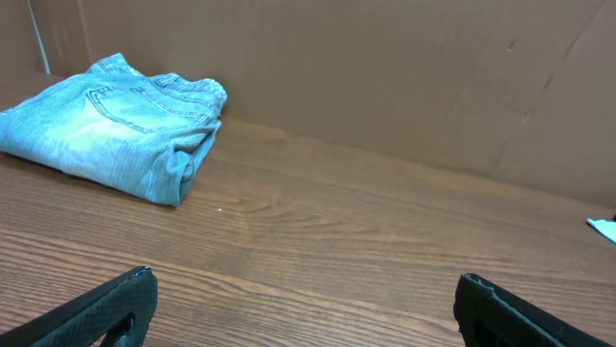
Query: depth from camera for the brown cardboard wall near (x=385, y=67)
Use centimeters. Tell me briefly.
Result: Estimated at 53.8 cm.
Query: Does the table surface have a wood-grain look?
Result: Yes, it shows brown wood-grain streaks.
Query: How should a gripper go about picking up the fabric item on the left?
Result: Pinch a raised fold of the cloth gently and lift it slowly, since it is soft and will sag.
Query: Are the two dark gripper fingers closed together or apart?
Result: They are wide apart, one near each bottom corner.
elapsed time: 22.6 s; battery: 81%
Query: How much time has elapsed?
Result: 22.6 s
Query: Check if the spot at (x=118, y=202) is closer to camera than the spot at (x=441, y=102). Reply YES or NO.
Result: YES
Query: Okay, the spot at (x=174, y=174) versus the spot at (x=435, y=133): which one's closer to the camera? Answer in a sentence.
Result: Pretty sure it's the spot at (x=174, y=174).
